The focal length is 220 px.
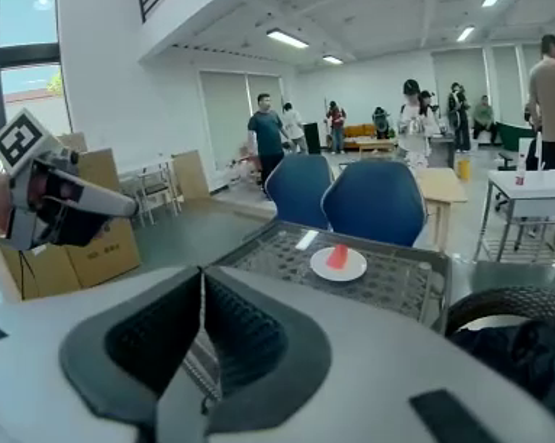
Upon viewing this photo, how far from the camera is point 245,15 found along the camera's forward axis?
7.097 feet

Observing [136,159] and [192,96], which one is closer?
[136,159]

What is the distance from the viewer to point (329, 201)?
106.3 cm

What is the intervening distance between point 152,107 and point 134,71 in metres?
0.67

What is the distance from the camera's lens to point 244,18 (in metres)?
2.25

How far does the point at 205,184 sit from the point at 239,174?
0.96 meters

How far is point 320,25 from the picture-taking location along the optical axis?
2.96 metres

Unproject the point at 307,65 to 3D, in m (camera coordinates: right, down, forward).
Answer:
(1.190, -4.520, 5.653)

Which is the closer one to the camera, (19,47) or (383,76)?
(19,47)

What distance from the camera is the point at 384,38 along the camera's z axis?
381.1 centimetres

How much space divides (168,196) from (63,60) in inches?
102.70

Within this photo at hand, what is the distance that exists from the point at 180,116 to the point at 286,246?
11.342 ft

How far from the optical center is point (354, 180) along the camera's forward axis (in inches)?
39.28

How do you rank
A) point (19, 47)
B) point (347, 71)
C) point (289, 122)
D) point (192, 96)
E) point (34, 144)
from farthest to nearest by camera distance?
point (347, 71)
point (289, 122)
point (192, 96)
point (19, 47)
point (34, 144)

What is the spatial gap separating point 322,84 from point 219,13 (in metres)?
4.53

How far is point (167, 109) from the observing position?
9.637 feet

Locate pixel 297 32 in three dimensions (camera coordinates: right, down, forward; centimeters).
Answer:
(61.3, -334.6, 315.1)

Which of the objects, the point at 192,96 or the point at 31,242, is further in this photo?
the point at 192,96

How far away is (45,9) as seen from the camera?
904 mm

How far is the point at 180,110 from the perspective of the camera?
10.351 feet

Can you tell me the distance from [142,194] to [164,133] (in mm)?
1227

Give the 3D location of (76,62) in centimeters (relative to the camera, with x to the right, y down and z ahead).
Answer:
(-260.1, -202.9, 155.1)

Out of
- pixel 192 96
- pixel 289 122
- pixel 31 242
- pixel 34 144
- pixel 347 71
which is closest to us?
pixel 34 144
